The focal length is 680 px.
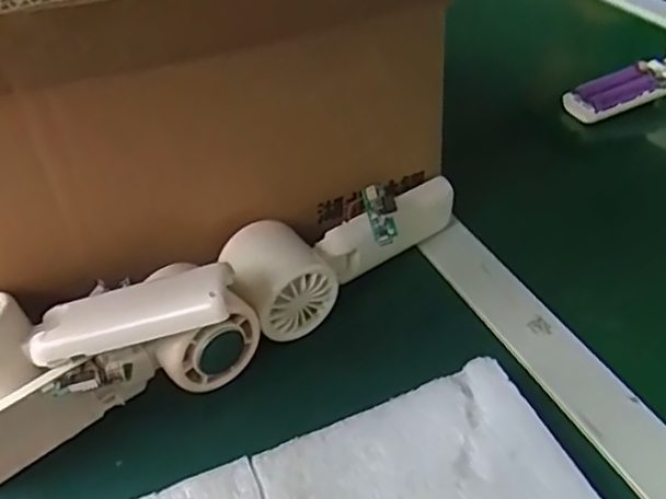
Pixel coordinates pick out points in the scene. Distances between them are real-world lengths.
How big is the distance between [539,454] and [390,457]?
71 millimetres

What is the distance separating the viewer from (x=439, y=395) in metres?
0.360

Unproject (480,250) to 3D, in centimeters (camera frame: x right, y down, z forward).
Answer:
(10.1, 0.0, 46.8)

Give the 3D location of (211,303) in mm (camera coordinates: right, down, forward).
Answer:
(-59, 26, 332)

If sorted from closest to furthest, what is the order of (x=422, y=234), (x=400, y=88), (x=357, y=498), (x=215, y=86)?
(x=357, y=498), (x=215, y=86), (x=400, y=88), (x=422, y=234)

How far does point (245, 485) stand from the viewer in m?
0.329

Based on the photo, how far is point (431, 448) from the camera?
0.338 meters

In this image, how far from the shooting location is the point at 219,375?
1.249ft

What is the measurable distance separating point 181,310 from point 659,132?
51.9cm

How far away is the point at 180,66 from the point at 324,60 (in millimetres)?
81

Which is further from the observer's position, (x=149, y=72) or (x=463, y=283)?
(x=463, y=283)

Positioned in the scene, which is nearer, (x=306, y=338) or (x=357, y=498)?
(x=357, y=498)

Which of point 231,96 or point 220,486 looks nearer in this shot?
point 220,486

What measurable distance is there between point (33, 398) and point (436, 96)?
0.288 meters

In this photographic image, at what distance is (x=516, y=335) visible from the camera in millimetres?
411

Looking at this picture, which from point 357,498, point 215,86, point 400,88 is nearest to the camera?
point 357,498

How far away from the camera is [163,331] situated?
1.095ft

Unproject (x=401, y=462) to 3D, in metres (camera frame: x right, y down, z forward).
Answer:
(0.034, 0.104, 0.334)

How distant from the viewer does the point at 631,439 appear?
353mm

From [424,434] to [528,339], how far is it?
103 mm

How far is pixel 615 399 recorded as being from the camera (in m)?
0.370

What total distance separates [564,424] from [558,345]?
0.062m

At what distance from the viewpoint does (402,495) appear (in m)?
0.321
